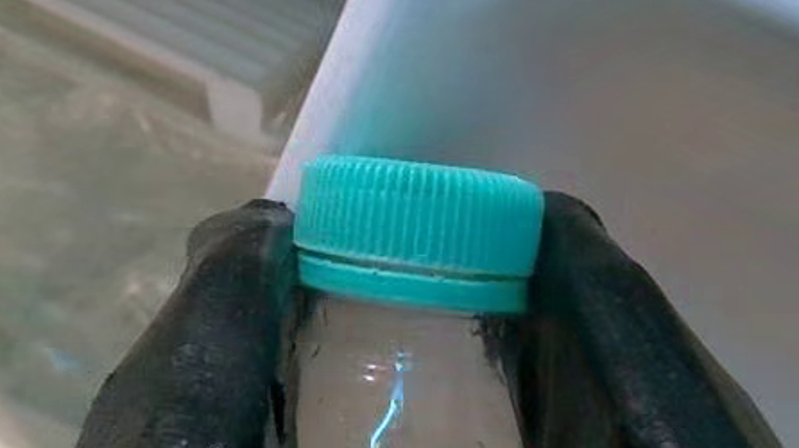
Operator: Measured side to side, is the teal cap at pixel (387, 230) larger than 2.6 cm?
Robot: No.
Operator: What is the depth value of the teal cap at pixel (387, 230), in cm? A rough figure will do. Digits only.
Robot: 8
